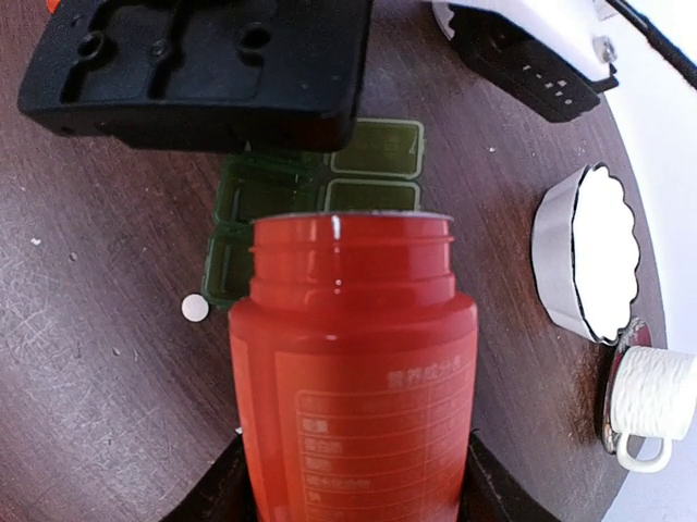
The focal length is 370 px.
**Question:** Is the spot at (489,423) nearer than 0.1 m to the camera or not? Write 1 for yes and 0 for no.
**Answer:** 0

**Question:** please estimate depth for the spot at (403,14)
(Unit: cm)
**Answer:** 20.9

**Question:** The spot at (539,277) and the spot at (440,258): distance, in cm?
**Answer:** 20.9

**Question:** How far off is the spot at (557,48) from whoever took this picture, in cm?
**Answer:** 6.4

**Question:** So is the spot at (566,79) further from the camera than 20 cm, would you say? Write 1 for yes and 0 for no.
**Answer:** 0

